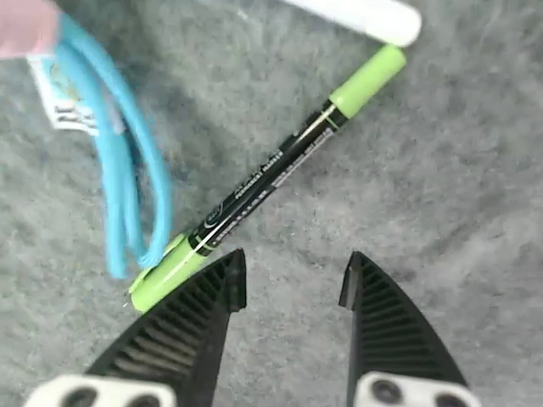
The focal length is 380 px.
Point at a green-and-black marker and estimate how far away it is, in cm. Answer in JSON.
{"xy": [189, 250], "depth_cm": 15.1}
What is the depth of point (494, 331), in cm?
17.5
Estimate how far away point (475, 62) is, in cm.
13.0
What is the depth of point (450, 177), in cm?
14.6
